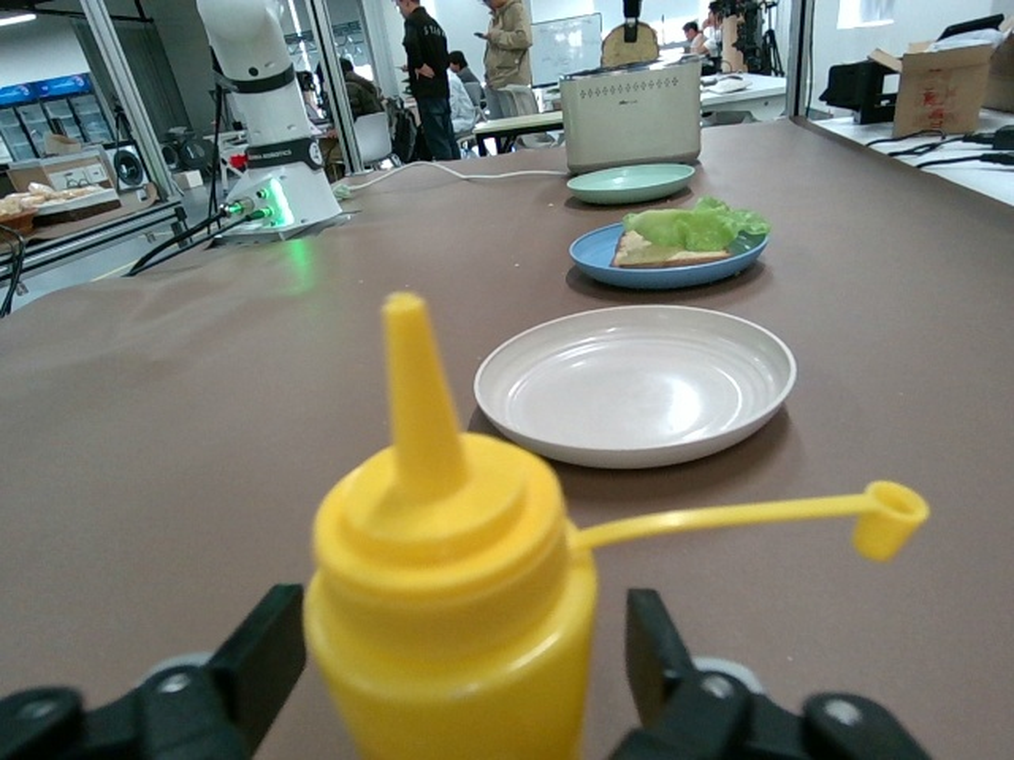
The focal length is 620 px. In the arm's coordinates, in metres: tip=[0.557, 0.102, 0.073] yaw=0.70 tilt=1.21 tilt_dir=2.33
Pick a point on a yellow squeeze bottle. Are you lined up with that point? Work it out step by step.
Yellow squeeze bottle: at (452, 618)
Going straight down, the gripper lands: below the image
Gap right in the image: about 0.013 m
Gap up in the image: about -0.066 m (measured parallel to the ground, though from here the point appears above the landing spot)
Image right, in the arm's axes = (cos(yaw), sin(yaw)) = (cos(0.70), sin(0.70)) = (0.765, 0.644)
Image up, in the arm's axes = (-sin(yaw), cos(yaw)) = (-0.644, 0.765)
Move = gap right * image right + gap up * image up = 0.013 * (0.765, 0.644) + (-0.066) * (-0.644, 0.765) = (0.052, -0.042) m
Goal = tip + move = (0.557, 0.102) + (0.052, -0.042) = (0.609, 0.060) m
Length of the move = sqrt(0.052^2 + (-0.042)^2) = 0.067 m
Lined up (within 0.02 m)? 0.067 >= 0.02, so no
